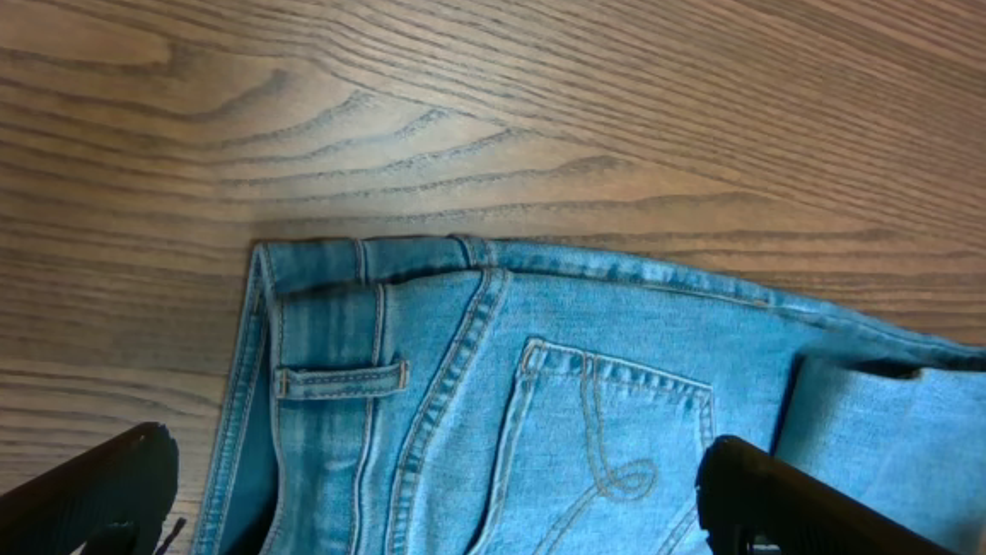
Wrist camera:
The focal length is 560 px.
Input: Which sits nearest the claw tips: the pocket at pixel <608, 419> or the denim?
Output: The denim is the nearer one.
